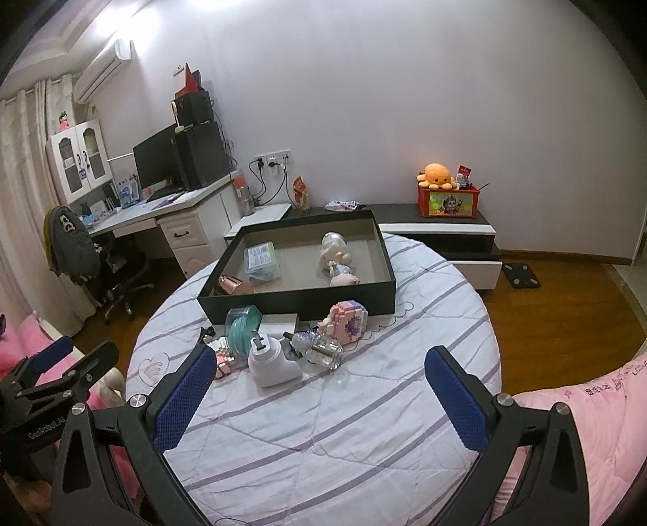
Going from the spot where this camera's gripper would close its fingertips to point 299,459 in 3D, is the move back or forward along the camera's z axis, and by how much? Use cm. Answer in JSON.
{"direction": "forward", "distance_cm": 6.0}

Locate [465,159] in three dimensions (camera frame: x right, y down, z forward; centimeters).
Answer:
(86.4, -69.7, 116.6)

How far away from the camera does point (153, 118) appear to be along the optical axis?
130.0 cm

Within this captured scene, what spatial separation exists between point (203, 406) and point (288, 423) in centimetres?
10.8

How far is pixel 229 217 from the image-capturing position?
139.5 cm

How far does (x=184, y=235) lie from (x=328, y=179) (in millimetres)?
899

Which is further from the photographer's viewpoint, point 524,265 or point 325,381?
point 524,265

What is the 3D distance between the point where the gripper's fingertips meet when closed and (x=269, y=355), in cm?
13.8

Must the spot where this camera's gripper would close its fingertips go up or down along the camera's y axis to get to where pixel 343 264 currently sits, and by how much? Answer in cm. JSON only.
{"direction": "up", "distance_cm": 5.9}

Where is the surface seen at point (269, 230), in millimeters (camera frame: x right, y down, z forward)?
(-104, -100, 515)

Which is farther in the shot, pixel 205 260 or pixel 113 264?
pixel 113 264

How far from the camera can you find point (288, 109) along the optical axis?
3.950ft

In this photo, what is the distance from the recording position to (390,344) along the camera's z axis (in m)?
0.285

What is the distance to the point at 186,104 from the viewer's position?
985mm

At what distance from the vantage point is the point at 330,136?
4.166 feet

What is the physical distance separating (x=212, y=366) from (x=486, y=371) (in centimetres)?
27.4

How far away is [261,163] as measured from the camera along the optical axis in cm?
142.3

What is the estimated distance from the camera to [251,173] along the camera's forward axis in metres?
1.477

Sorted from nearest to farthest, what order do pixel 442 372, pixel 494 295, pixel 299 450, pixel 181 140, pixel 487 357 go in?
pixel 442 372 < pixel 299 450 < pixel 487 357 < pixel 181 140 < pixel 494 295

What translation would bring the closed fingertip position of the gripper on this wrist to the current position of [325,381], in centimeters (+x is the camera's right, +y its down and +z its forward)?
(0.6, 7.8, 13.1)

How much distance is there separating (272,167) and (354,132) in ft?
1.793

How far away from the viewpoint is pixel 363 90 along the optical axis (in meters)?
1.071

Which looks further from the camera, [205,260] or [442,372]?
[205,260]

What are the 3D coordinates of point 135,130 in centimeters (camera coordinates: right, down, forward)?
(-151.2, -121.2, 136.5)

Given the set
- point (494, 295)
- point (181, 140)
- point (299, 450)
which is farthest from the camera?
point (494, 295)

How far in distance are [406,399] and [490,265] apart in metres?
1.182

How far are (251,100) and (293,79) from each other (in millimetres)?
289
